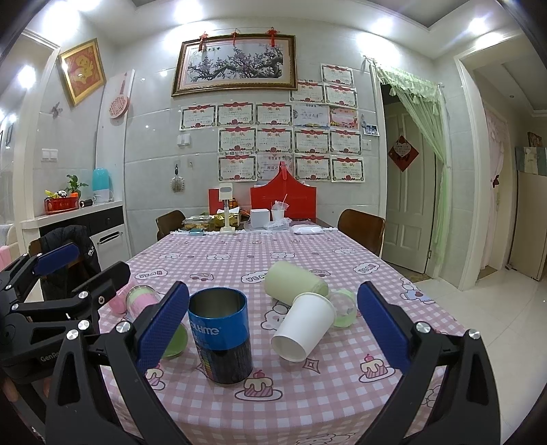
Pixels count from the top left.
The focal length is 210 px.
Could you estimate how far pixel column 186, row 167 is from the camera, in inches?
I'd estimate 55.8 in.
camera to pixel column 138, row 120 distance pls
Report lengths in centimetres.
Around 131.0 cm.
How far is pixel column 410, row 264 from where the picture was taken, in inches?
Around 81.1 in.
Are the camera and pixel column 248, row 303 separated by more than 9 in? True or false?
true
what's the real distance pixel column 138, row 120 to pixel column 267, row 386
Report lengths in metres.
Somewhere around 1.854 m.
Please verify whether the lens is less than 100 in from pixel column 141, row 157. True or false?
true
